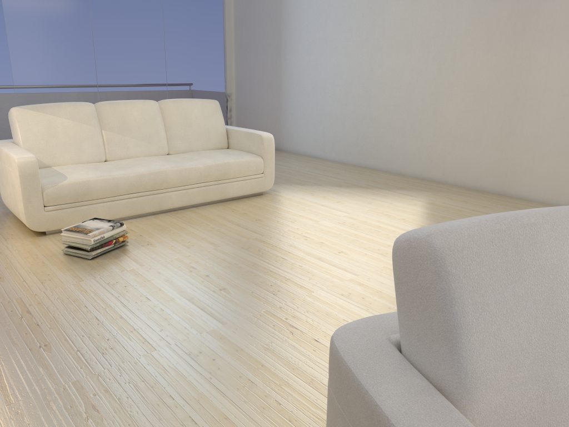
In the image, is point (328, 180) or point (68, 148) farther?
point (328, 180)

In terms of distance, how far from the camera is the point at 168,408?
170 cm

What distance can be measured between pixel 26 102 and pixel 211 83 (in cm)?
264

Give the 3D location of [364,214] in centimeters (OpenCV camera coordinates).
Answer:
(65, 1, 401)

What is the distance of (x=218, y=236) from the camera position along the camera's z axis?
11.4ft

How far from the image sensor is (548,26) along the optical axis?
414 cm

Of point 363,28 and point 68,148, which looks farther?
point 363,28

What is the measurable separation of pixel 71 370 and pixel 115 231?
54.1 inches

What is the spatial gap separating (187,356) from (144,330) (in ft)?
1.02

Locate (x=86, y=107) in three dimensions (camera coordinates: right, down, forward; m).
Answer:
(-1.63, -0.87, 4.07)

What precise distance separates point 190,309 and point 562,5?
3.86 m

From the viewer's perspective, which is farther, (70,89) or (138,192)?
(70,89)

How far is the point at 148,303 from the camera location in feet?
8.08

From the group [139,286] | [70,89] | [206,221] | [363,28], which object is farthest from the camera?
[70,89]

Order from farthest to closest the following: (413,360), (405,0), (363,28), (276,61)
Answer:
(276,61)
(363,28)
(405,0)
(413,360)

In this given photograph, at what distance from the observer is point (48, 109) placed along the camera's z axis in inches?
153

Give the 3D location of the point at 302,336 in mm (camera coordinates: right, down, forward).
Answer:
(80, 542, 2178)

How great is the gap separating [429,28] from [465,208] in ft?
6.54

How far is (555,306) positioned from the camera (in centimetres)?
92

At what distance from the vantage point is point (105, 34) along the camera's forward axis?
6411 mm

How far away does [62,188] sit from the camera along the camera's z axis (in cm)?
343

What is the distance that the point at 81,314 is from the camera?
2.34 metres

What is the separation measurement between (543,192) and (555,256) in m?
3.91
